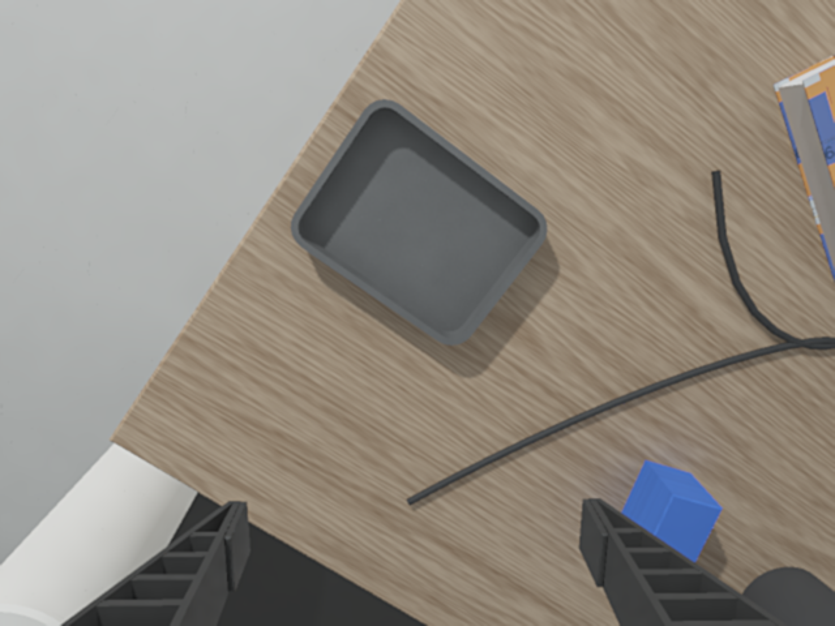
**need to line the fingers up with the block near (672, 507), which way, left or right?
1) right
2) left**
1

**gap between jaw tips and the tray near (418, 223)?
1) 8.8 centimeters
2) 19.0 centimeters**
2

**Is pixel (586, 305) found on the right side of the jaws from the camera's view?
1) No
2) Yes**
2

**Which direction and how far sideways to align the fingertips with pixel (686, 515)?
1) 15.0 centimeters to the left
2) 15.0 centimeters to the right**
2

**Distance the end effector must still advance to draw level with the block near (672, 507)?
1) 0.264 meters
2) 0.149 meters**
2

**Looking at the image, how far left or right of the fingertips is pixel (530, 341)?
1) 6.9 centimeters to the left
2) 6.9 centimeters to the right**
2

